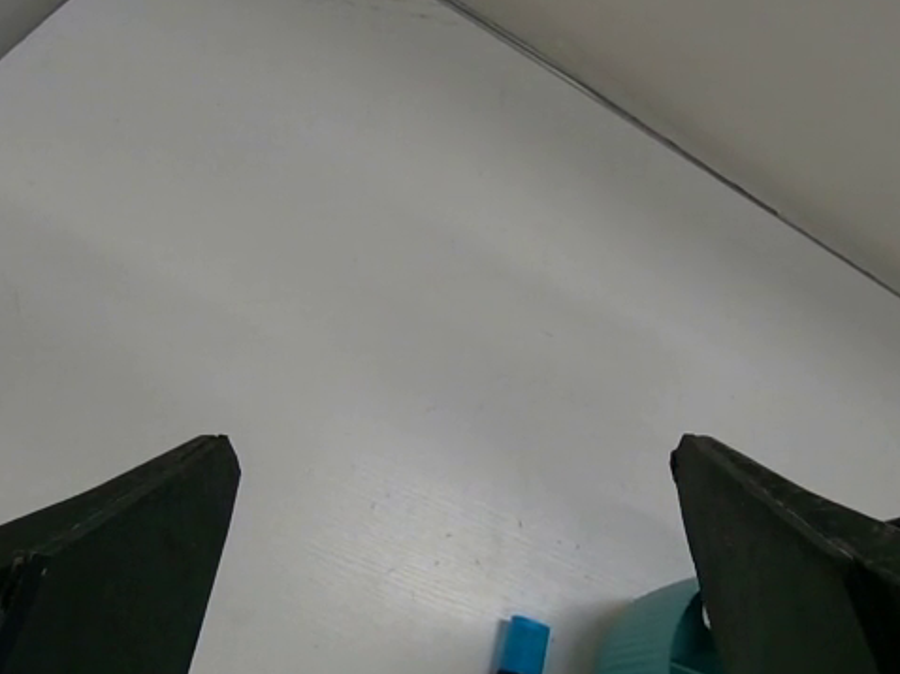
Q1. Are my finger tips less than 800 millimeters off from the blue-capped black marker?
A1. Yes.

